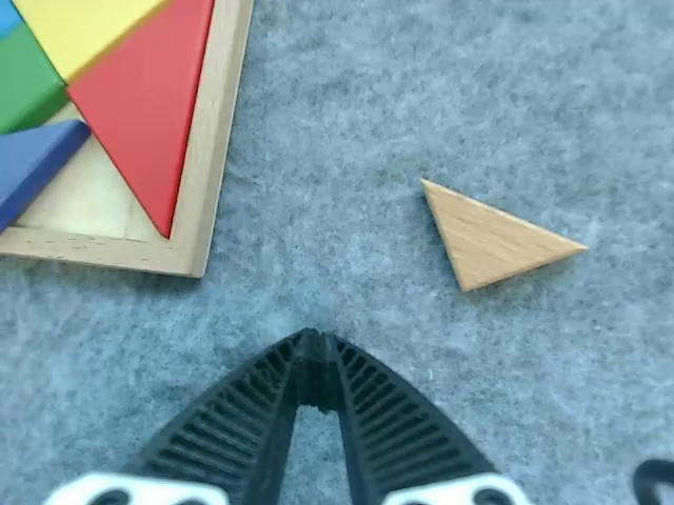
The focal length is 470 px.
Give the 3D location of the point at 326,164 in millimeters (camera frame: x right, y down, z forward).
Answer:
(-7, -28, 148)

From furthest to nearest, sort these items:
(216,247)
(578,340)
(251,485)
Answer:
(216,247) > (578,340) > (251,485)

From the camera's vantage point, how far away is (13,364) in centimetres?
15.6

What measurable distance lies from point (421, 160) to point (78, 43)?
4.99 inches

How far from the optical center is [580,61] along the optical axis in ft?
0.46

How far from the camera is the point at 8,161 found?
0.519ft

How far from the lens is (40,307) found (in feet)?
0.52

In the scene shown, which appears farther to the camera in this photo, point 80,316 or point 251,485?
point 80,316

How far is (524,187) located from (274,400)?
0.09 meters

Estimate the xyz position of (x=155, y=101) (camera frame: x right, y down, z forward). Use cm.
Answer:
(-6.3, -5.0, 15.6)

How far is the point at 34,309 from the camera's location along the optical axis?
0.524 ft

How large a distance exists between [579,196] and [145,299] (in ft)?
0.44

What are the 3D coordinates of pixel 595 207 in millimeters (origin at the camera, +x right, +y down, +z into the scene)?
(68, -12, 132)

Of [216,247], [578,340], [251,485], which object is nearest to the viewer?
[251,485]

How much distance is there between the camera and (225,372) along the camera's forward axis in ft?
0.46

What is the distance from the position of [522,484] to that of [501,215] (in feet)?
0.23

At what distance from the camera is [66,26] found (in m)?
0.17

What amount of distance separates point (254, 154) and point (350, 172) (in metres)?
0.03

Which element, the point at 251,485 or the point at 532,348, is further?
the point at 532,348

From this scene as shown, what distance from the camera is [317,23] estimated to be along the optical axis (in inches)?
6.28

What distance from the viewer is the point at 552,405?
127 millimetres

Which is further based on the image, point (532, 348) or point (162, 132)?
point (162, 132)

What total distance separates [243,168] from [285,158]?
0.01m
